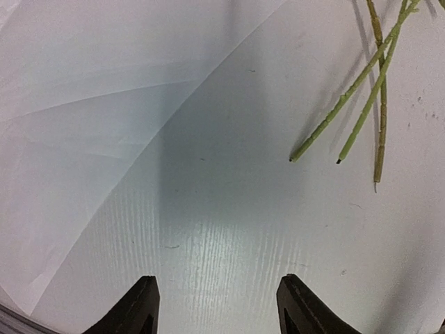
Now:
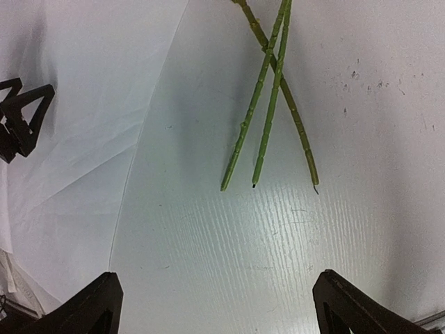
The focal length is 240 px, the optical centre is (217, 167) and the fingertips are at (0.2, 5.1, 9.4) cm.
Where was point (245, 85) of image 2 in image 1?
[341, 66]
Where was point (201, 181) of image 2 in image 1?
[268, 143]
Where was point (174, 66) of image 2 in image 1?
[279, 18]
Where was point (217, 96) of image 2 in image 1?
[314, 63]
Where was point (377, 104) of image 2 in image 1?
[429, 130]
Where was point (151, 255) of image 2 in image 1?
[159, 226]
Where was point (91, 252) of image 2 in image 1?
[61, 206]
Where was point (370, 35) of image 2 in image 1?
[434, 75]
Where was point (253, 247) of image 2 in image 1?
[299, 238]
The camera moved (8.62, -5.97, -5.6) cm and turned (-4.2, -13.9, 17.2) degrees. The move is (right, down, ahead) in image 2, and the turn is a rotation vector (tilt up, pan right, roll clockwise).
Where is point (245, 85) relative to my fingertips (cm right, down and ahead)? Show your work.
Match in image 1: (341, 66)
Lens distortion: too large to triangulate
Estimated depth ≈ 19.3 cm
Right of the camera ≈ 2.4 cm
Down from the camera ≈ -6.8 cm
Offset = (right, down, depth) - fingertips = (2.4, -6.8, 19.3) - (0.2, 5.1, 9.4) = (2.2, -11.9, 9.9) cm
Would closing now pinch that exact spot? no
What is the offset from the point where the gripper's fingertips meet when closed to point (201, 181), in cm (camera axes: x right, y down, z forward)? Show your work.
Match in image 1: (268, 143)
Lens distortion: small
Without the rotation = (268, 143) rotated by (4.2, 13.9, -17.2) degrees = (320, 98)
Parallax in x = 320 - 201 = 119 px
Pixels from centre = 320 - 217 = 103 px
Depth = (focal length * move right - pixels from centre * move ahead) / parallax = (240 * 8.62 - 103 * (-5.6)) / 119 = (2068.8 - (-576.8)) / 119 = 2645.6 / 119 = 22.2 cm
Right of the camera = (x - centre x) * depth / focal length = (201 - 217) * 22.2 / 240 = -1.5 cm
Down from the camera = (y - centre y) * depth / focal length = (181 - 167) * 22.2 / 240 = 1.3 cm
Offset = (right, down, depth) - fingertips = (-1.5, 1.3, 22.2) - (0.2, 5.1, 9.4) = (-1.7, -3.8, 12.8) cm
Would closing now pinch that exact spot? no
